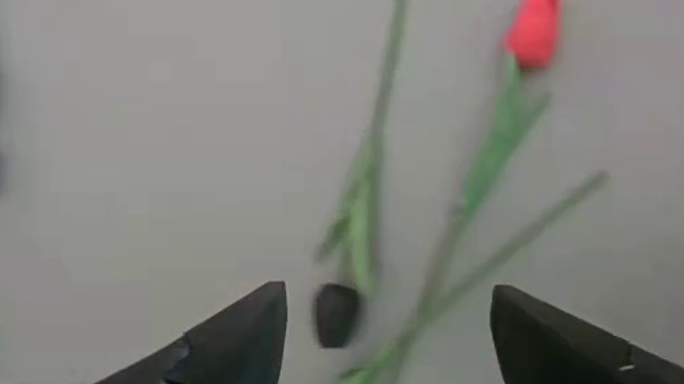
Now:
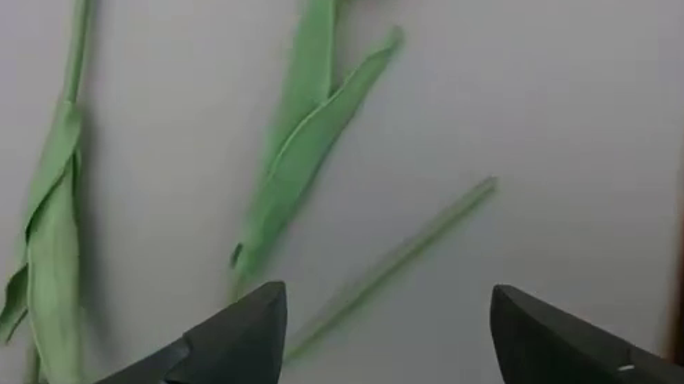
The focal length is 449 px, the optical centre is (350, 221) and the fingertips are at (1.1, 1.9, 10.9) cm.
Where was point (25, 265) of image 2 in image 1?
[346, 216]
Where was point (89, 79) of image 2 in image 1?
[381, 126]
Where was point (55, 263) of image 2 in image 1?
[362, 217]
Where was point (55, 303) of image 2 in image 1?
[360, 233]
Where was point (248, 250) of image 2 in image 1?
[460, 209]
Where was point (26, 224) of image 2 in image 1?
[350, 195]
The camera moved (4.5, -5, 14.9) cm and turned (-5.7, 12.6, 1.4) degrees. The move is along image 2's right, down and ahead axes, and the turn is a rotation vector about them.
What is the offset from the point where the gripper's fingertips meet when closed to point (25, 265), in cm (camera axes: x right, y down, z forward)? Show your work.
In image 1: (346, 216)
Lens distortion: small
Corrected for the turn = (346, 216) rotated by (5.7, -12.6, -1.4) degrees = (244, 172)
Shift in x = 244 - 25 = 219 px
Pixels from centre = 244 - 350 = -106 px
Depth = (focal length * move right - pixels from centre * move ahead) / shift = (449 * 4.5 - (-106) * 14.9) / 219 = (2020.5 - (-1579.4)) / 219 = 3599.9 / 219 = 16.4 cm
Right of the camera = (x - centre x) * depth / focal length = (25 - 350) * 16.4 / 449 = -11.9 cm
Down from the camera = (y - centre y) * depth / focal length = (265 - 221) * 16.4 / 449 = 1.6 cm
Offset = (right, down, depth) - fingertips = (-11.9, 1.6, 16.4) - (1.1, 1.9, 10.9) = (-13.0, -0.3, 5.5) cm
Between the fingers? no
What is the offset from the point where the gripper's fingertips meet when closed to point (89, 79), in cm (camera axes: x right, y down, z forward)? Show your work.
In image 1: (381, 126)
Lens distortion: small
Corrected for the turn = (381, 126) rotated by (5.7, -12.6, -1.4) degrees = (278, 77)
Shift in x = 278 - 89 = 189 px
Pixels from centre = 278 - 350 = -72 px
Depth = (focal length * move right - pixels from centre * move ahead) / shift = (449 * 4.5 - (-72) * 14.9) / 189 = (2020.5 - (-1072.8)) / 189 = 3093.3 / 189 = 16.4 cm
Right of the camera = (x - centre x) * depth / focal length = (89 - 350) * 16.4 / 449 = -9.5 cm
Down from the camera = (y - centre y) * depth / focal length = (79 - 221) * 16.4 / 449 = -5.2 cm
Offset = (right, down, depth) - fingertips = (-9.5, -5.2, 16.4) - (1.1, 1.9, 10.9) = (-10.6, -7.1, 5.5) cm
Between the fingers? no
